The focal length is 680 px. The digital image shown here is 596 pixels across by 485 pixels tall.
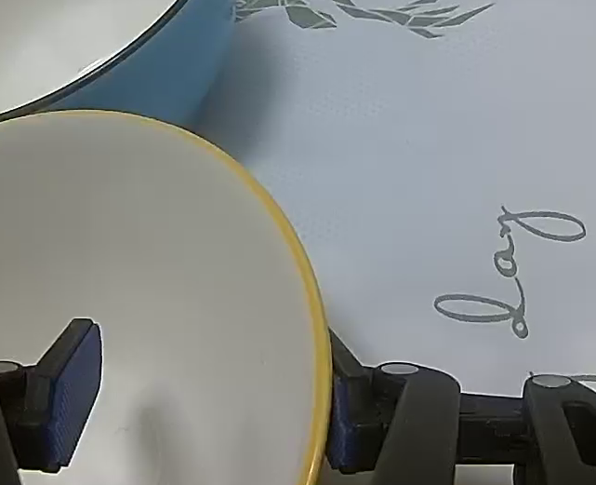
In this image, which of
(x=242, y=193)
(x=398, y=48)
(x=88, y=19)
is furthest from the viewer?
(x=88, y=19)

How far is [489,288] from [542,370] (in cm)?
2.9

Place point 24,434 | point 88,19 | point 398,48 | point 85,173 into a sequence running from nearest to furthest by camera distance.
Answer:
1. point 24,434
2. point 85,173
3. point 398,48
4. point 88,19

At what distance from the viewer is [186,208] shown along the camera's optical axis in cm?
14.9

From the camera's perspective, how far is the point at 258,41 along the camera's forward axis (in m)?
0.28

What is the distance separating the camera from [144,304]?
0.16 metres

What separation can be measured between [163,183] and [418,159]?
0.10m

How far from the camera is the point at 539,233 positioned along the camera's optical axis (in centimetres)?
19.3

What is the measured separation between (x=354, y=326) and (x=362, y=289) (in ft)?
0.04

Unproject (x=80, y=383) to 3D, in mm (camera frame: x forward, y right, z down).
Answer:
(116, -37, 25)

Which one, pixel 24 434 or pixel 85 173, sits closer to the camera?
pixel 24 434

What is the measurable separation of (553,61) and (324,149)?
88mm

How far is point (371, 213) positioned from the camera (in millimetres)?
212

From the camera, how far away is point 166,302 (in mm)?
157

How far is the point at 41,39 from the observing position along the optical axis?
11.28 inches

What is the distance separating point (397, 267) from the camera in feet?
0.65

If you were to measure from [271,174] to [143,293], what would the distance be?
0.275 feet

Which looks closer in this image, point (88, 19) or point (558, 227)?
point (558, 227)

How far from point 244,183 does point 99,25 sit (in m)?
0.19

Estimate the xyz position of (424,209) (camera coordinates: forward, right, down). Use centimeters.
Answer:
(20.8, 3.8, -0.9)

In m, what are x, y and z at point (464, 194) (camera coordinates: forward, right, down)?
(0.208, 0.051, -0.014)

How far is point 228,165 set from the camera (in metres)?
0.14

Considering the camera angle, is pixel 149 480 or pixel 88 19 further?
pixel 88 19
